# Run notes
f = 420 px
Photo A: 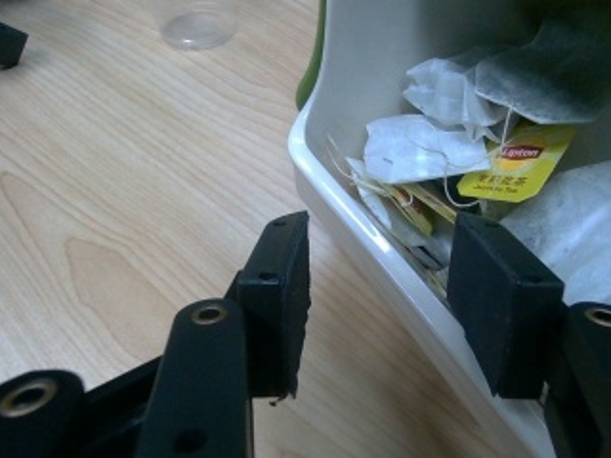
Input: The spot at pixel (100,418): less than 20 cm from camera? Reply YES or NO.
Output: YES
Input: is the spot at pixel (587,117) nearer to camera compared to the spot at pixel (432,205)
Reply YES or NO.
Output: YES
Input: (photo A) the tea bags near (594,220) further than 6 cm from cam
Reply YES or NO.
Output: YES
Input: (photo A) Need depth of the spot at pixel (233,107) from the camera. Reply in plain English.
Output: I'd estimate 23.4 cm.
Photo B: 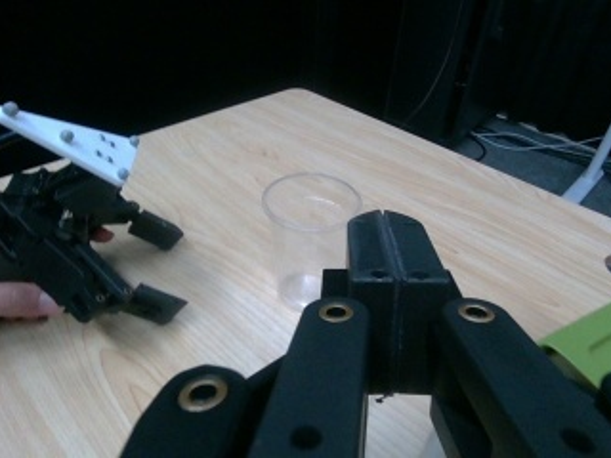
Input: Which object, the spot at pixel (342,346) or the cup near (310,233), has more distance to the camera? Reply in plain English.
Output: Looks like the cup near (310,233).
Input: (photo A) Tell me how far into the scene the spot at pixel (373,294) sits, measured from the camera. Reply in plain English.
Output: The spot at pixel (373,294) sits about 16.6 cm away.
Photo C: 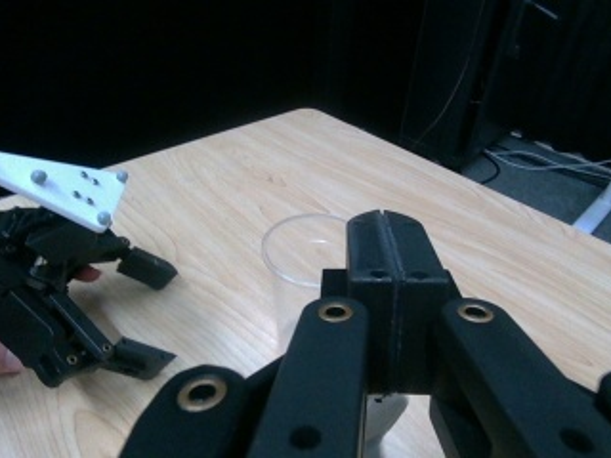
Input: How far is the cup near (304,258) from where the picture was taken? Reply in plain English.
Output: Roughly 29.8 cm.
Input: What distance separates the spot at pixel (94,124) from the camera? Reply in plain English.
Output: I'd say 119.8 cm.
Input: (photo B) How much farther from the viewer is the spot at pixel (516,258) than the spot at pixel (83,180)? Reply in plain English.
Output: 12.7 cm more distance.
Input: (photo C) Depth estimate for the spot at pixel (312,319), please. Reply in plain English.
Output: Approximately 7.0 cm.
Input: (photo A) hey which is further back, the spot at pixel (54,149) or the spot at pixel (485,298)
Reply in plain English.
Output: I'd go with the spot at pixel (54,149).
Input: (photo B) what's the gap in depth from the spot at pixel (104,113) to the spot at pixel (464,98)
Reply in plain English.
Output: It's 36.5 cm deeper.
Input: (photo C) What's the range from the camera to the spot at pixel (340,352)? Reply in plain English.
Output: It's about 6.1 cm away.
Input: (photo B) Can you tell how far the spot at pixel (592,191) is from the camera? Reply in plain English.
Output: Depth: 167.0 cm.
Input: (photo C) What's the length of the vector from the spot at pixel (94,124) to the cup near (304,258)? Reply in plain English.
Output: approx 111.6 cm
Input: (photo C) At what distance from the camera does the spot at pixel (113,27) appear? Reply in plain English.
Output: The depth is 111.3 cm.
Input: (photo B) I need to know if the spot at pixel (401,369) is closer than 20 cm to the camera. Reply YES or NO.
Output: YES
